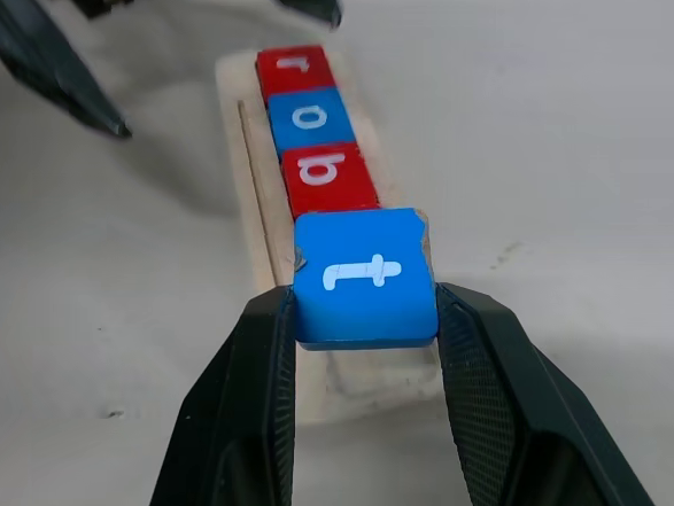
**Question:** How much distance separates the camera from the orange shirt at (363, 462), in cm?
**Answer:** No orange shirt in this image.

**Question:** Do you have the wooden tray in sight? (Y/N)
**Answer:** Y.

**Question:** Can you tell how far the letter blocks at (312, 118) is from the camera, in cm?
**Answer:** Approximately 18.4 cm.

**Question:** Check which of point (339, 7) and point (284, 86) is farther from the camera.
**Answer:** Point (284, 86).

